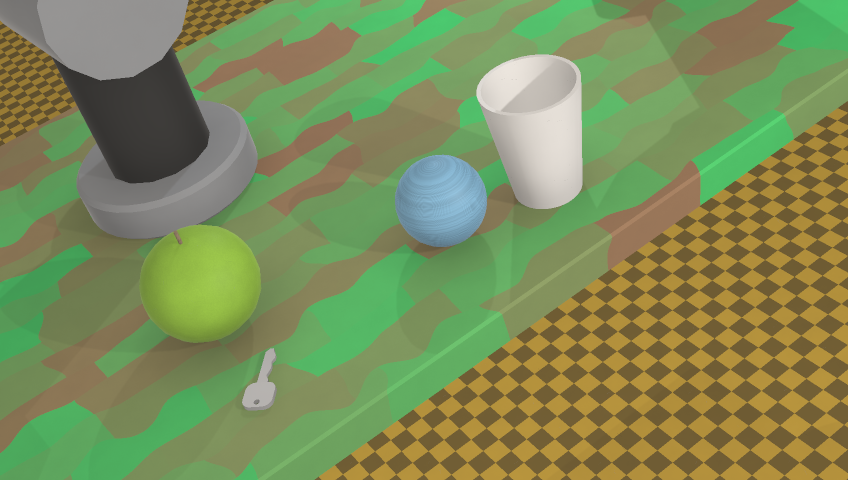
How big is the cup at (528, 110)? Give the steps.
Real size ≈ 10.5 cm
Edges: (527, 56), (532, 207)
Size in the image = sqrt((532 - 527)^2 + (207 - 56)^2) = 151 px
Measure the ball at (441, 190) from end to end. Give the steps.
Real size ≈ 6.2 cm
Edges: (441, 155), (441, 246)
Size in the image = 246 - 155 = 91 px
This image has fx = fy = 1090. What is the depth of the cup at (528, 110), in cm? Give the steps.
Depth = focal length * real size / size in the image = 1090 * 10.5 / 151 = 75.8 cm
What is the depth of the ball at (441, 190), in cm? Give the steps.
Depth = focal length * real size / size in the image = 1090 * 6.2 / 91 = 74.3 cm
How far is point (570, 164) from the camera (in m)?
0.750
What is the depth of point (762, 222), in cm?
200.5
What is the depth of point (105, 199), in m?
0.845
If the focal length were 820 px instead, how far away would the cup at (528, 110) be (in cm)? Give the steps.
Depth = focal length * real size / size in the image = 820 * 10.5 / 151 = 57.0 cm
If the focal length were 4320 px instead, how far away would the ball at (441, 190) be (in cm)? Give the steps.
Depth = focal length * real size / size in the image = 4320 * 6.2 / 91 = 294.3 cm
